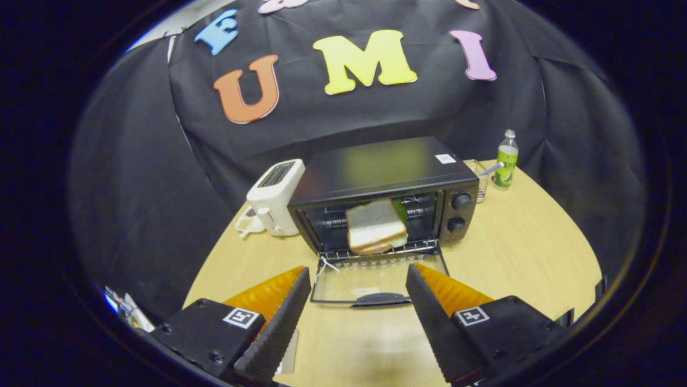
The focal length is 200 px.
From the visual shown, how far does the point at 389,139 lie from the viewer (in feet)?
2.342

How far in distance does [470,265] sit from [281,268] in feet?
1.404

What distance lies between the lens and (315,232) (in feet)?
1.322

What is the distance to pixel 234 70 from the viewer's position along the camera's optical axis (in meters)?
0.590

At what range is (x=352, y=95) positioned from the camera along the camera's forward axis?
2.132 feet

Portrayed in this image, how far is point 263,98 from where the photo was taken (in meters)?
0.658

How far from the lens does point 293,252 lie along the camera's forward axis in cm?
47.4

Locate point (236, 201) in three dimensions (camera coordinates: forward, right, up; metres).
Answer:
(0.882, -0.536, -0.042)

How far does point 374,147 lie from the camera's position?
0.460 m

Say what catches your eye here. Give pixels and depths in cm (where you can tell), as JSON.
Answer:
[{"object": "white pop-up toaster", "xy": [274, 197], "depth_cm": 44.4}, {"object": "wire rack", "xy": [424, 247]}, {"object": "green-labelled bottle", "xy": [506, 160], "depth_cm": 40.8}, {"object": "clear glass", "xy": [483, 180]}, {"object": "round pale wooden table", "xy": [528, 255]}, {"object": "black toaster oven", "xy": [389, 183], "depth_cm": 30.7}]

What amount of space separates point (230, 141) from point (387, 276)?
834 millimetres

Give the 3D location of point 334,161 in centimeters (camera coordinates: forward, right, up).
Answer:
(43.2, -2.1, 8.1)

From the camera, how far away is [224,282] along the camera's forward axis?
401 mm

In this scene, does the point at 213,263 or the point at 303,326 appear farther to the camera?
the point at 213,263

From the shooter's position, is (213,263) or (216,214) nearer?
(213,263)

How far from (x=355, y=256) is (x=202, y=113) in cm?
93.7

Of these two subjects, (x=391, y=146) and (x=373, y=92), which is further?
(x=373, y=92)

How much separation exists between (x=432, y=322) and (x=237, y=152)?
2.961ft
